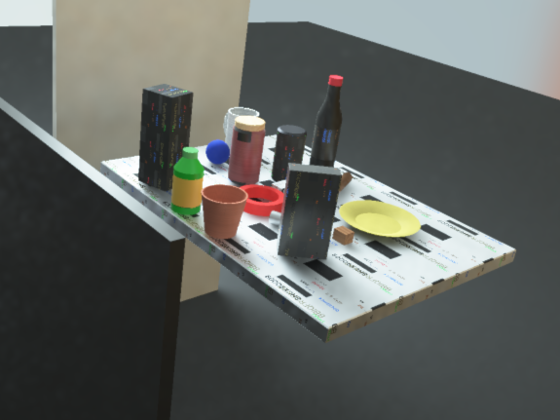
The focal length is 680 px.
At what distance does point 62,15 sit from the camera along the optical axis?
60.30 inches

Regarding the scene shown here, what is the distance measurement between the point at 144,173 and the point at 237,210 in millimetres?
294

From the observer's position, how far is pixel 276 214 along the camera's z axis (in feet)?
4.33

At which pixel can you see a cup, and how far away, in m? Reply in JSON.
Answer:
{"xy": [222, 213], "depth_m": 1.222}

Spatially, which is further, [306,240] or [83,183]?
[306,240]

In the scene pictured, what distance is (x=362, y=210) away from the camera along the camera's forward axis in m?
1.44

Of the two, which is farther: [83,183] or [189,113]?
[189,113]

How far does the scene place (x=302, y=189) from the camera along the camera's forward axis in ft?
3.85

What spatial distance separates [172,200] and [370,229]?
397 millimetres

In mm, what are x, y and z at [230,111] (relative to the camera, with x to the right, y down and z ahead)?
(-120, -238, 1637)

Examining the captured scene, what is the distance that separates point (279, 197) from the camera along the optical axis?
55.34 inches

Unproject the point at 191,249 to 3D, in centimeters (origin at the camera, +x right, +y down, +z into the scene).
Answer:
(-27.4, 12.3, 209.9)

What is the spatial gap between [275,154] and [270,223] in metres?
0.24

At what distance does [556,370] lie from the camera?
209.9 centimetres

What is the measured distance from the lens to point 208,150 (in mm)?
1559

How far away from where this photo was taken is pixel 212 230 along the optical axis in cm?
124.7

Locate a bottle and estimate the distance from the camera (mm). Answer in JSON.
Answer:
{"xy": [327, 127], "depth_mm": 1559}

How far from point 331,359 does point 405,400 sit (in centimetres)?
24.5
